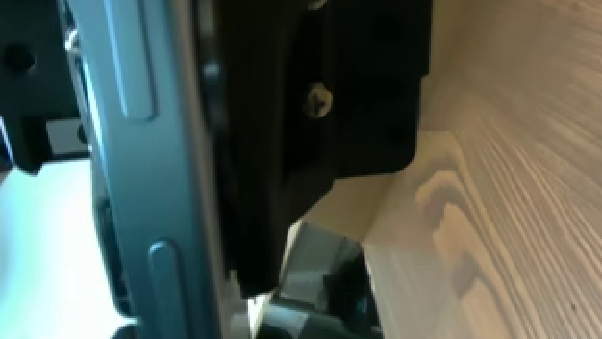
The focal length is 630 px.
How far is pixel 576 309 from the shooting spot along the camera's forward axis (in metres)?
0.425

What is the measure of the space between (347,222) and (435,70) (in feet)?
0.831

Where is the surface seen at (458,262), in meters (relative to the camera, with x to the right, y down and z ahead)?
(0.155, 0.092, 0.615)

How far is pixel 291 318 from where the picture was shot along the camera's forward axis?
2.625 meters

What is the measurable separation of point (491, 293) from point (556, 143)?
0.139m

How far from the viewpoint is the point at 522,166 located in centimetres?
55.5

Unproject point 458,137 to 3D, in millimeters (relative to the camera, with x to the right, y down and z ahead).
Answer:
(177, -35, 708)

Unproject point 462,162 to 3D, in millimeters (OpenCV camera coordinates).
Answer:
(175, -7, 682)

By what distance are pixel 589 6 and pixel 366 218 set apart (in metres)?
0.473

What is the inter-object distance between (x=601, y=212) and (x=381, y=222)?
0.468 meters

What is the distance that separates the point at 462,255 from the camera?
0.615 meters

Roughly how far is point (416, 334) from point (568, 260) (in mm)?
247

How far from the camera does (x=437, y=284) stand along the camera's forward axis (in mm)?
649

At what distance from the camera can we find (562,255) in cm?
45.8

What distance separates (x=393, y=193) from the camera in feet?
2.879

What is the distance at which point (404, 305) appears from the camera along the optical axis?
72.0 cm

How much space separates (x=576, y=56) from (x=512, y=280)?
0.192 metres

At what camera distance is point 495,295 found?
1.747 ft
